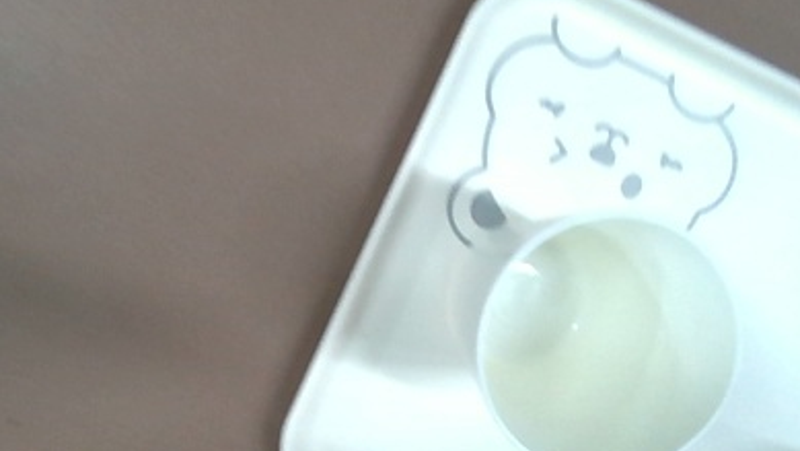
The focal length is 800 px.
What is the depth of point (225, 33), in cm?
28.7
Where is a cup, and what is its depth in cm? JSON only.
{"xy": [607, 330], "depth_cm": 30.6}
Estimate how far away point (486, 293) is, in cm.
30.1
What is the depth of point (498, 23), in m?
0.29
